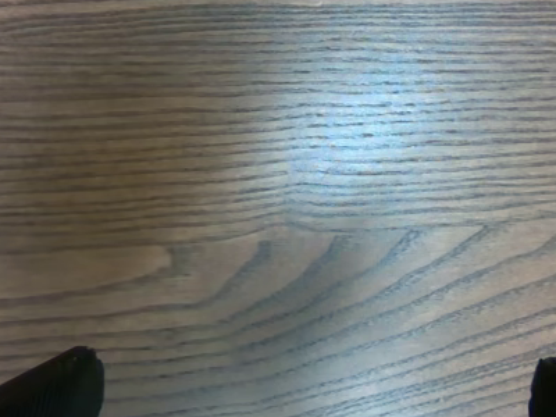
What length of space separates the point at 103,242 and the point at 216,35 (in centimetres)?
9.0

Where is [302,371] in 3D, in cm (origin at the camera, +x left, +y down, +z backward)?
(-1.1, 7.0, -19.2)

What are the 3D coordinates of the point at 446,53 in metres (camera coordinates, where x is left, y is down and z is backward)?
(-0.068, -0.062, -0.176)

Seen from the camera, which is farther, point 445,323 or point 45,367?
point 445,323

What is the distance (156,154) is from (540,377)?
0.477 ft

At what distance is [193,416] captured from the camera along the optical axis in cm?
19.3

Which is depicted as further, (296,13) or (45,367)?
(296,13)

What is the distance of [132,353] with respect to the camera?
188 millimetres

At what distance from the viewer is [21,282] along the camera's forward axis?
18.2 cm

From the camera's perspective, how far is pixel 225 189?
0.592 feet

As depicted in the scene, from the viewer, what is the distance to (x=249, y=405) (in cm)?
19.3

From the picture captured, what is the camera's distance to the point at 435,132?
0.590ft

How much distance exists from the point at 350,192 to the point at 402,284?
0.046 meters

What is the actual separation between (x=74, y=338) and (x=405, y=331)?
0.136 m

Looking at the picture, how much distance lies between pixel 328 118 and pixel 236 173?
42mm

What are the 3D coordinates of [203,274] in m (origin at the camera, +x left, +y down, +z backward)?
(0.029, 0.027, -0.185)

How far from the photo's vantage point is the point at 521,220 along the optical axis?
0.186m

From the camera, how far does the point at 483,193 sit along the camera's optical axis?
18.4 centimetres

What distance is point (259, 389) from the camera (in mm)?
192

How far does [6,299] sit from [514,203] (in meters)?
0.210

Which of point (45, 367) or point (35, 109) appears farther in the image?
point (35, 109)

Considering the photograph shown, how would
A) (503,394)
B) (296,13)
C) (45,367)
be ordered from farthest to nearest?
1. (503,394)
2. (296,13)
3. (45,367)

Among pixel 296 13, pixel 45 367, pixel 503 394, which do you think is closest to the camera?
pixel 45 367
